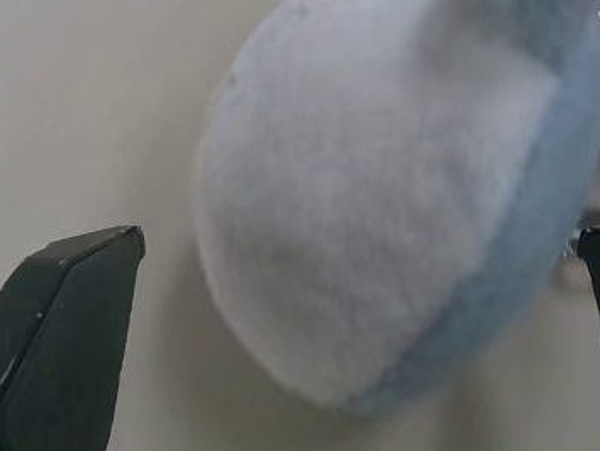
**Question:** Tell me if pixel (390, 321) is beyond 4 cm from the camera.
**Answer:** yes

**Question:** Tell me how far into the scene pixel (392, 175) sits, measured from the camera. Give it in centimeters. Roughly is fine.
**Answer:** 8 cm

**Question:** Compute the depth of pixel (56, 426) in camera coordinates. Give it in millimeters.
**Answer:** 71 mm

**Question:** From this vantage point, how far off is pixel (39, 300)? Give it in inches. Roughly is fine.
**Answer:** 3 in

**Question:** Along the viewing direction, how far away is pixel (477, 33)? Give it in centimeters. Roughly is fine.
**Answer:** 8 cm

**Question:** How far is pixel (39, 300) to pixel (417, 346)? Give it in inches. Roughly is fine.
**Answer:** 2 in

